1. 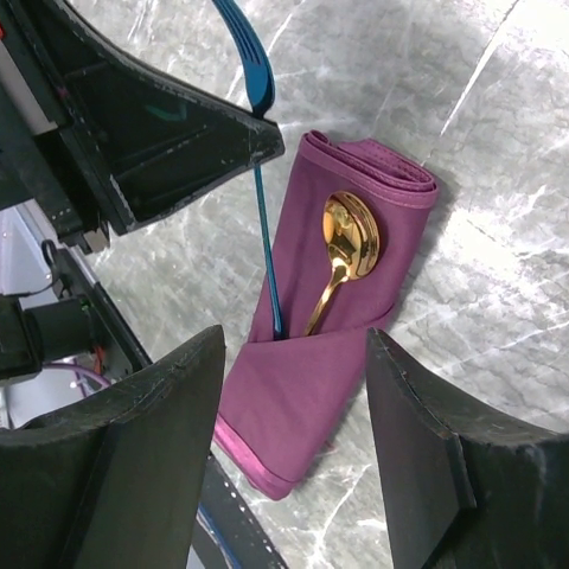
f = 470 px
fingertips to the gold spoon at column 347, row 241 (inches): 3.9
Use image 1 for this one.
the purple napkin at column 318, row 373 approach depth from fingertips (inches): 2.2
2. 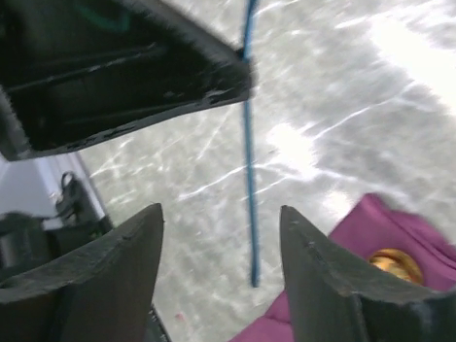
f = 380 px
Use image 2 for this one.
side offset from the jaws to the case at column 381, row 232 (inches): 4.6 right
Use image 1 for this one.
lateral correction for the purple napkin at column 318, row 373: right
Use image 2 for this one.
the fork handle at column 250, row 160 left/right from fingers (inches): 0.8 right
